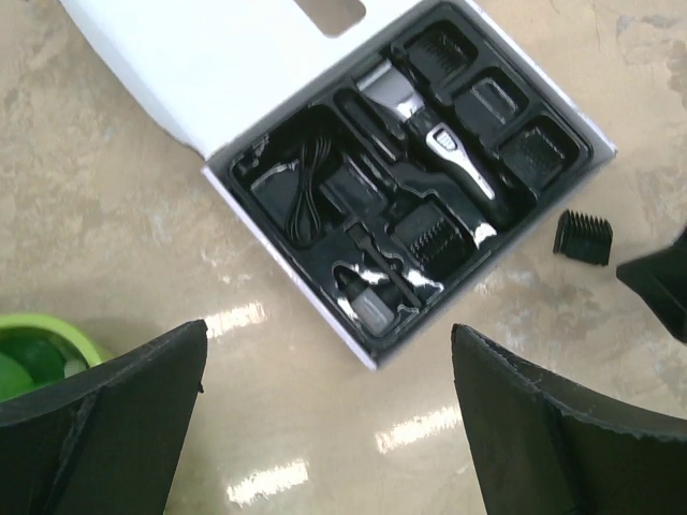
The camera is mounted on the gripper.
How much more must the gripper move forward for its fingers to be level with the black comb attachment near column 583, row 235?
19.3cm
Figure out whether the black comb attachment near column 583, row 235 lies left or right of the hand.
Right
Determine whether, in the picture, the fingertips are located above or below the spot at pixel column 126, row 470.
Above
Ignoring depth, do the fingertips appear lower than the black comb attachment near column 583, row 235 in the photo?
Yes
